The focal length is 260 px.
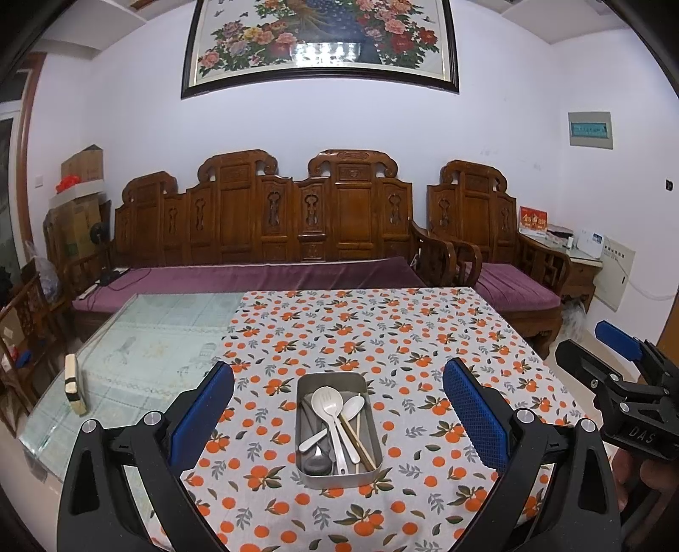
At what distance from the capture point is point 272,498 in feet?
0.910

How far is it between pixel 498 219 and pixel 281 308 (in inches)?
59.56

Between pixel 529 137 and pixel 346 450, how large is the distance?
7.065 ft

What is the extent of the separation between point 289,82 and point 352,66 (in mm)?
390

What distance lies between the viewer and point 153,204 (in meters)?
1.368

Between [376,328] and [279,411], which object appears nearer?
[279,411]

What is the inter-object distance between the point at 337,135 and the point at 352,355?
50.79 inches

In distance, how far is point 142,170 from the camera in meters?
1.310

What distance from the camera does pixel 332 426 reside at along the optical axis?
38.8cm

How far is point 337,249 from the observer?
148.1cm

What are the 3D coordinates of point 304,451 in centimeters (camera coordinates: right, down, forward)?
(-5.3, 25.1, 34.5)

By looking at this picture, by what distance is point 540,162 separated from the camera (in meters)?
1.348

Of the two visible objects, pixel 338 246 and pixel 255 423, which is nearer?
pixel 255 423

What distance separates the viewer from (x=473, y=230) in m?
1.488

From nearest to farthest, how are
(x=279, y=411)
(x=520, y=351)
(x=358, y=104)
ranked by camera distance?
(x=279, y=411)
(x=520, y=351)
(x=358, y=104)

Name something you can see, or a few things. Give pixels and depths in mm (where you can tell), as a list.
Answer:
- grey metal tin [308,380]: 461 mm
- orange-patterned tablecloth [382,331]: 673 mm
- small pale block [74,389]
- carved wooden sofa [272,229]: 1449 mm
- armchair [501,255]: 1505 mm

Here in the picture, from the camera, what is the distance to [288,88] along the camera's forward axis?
1.201 m

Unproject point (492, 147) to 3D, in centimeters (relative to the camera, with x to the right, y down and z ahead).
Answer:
(102.9, -95.4, 134.4)
